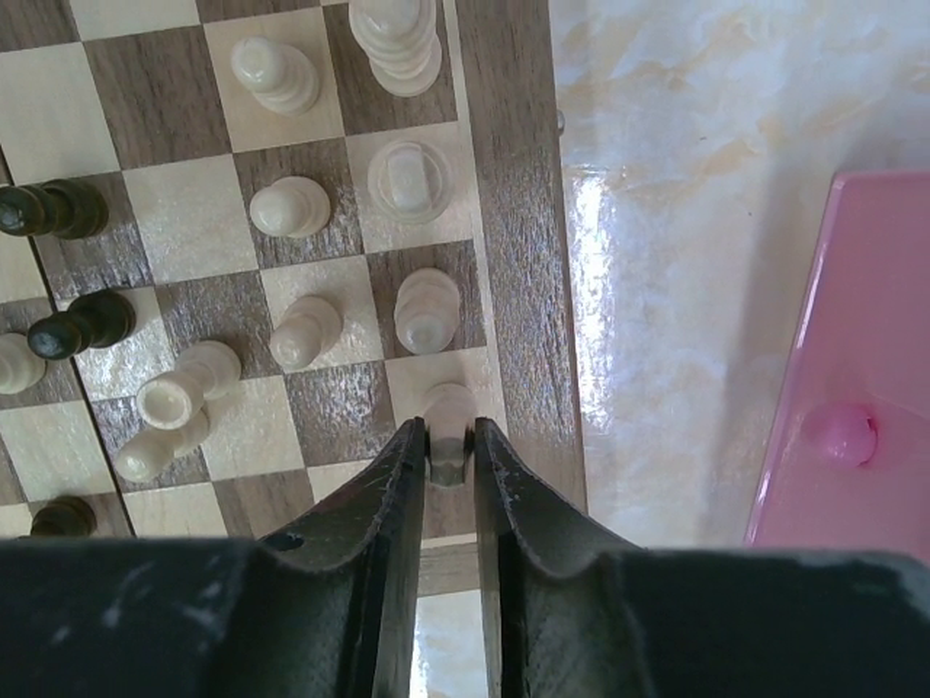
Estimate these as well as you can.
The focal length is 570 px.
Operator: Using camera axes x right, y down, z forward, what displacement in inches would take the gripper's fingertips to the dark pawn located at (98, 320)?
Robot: [-3.6, -1.1, -0.1]
